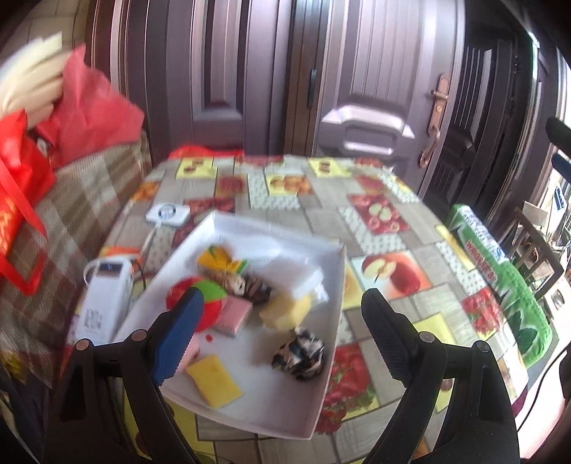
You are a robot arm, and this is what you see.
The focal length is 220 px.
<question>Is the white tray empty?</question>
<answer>No, the tray has several objects in it.</answer>
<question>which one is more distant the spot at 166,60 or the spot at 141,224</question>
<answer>The spot at 166,60 is the farther one.</answer>
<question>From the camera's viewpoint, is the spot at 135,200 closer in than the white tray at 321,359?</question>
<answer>no</answer>
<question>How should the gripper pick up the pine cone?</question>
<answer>Close on it gently from both sides, so its scales don't break off.</answer>
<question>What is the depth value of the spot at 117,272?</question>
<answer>0.270 m.</answer>
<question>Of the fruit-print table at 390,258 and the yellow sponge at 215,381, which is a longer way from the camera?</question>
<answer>It's the fruit-print table.</answer>
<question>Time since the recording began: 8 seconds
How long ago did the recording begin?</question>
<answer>The recording began 8 seconds ago.</answer>
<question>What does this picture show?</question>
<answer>A white tray of small, colourful objects sits on a table with a fruit-patterned cover, with dark gripper fingers in the foreground and chairs behind the table.</answer>
